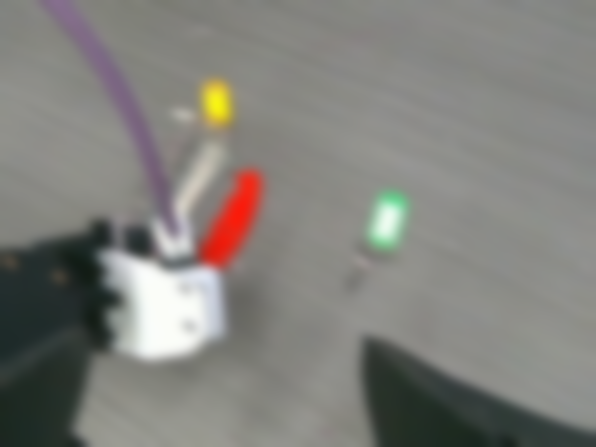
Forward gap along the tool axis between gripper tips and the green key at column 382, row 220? 213 millimeters.
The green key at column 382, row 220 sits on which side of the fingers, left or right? Right.
